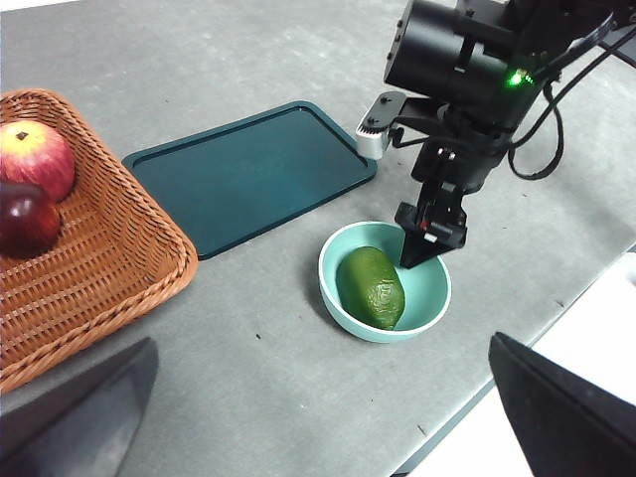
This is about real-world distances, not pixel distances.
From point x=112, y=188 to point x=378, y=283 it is 0.259 meters.
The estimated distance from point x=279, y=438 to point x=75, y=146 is 0.338 meters.
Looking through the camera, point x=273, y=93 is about 0.633 meters away.
